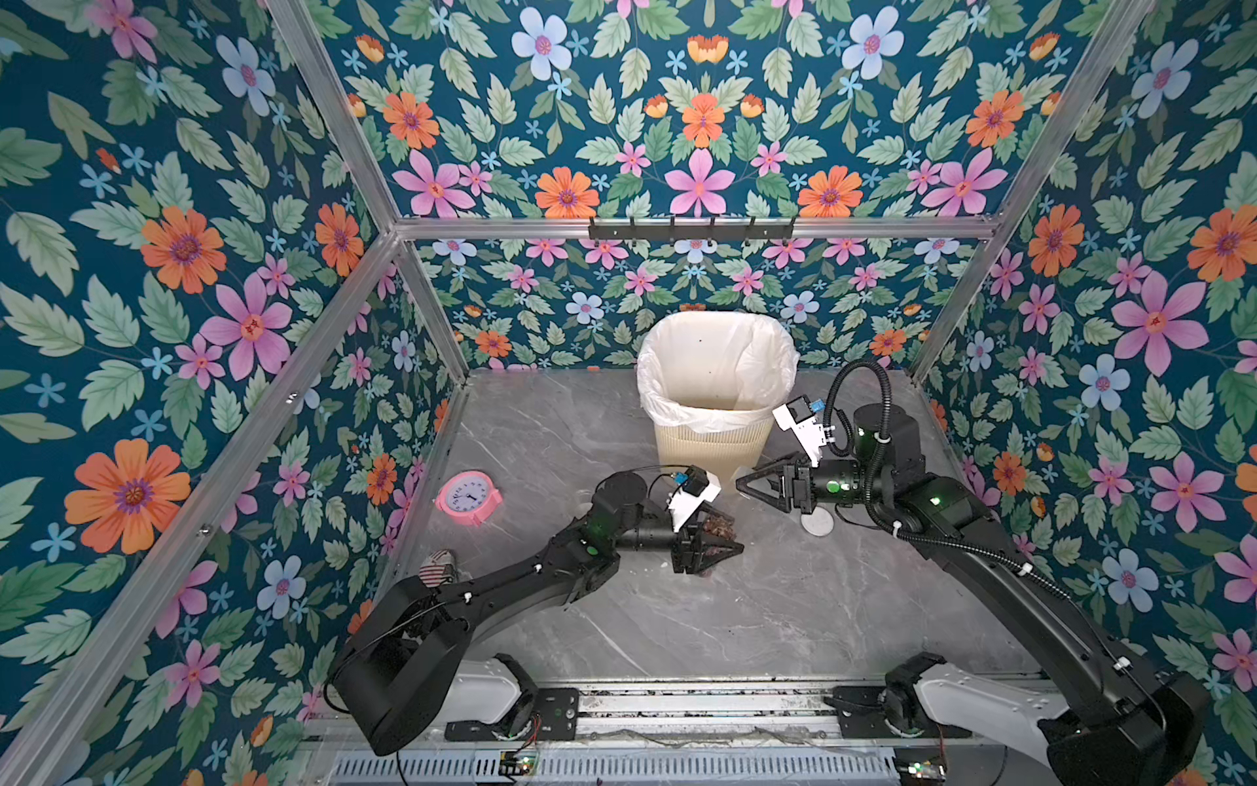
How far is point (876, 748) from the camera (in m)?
0.726
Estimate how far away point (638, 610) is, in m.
0.863
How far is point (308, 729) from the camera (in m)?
0.745
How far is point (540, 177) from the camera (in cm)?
88.1
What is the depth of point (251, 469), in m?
0.608
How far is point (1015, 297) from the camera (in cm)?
94.8
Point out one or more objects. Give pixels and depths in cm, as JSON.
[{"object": "black hook rail", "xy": [631, 230], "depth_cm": 93.5}, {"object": "aluminium base rail", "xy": [626, 733], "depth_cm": 73.6}]
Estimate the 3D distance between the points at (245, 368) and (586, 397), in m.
0.646
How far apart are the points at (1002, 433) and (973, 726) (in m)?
0.609
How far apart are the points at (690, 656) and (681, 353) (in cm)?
55.0
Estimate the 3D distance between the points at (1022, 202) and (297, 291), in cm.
125.9
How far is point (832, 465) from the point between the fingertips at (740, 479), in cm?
12.6
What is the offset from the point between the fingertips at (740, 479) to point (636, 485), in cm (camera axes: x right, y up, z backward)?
-14.5, -0.2, 4.1
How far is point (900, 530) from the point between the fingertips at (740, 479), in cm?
21.4
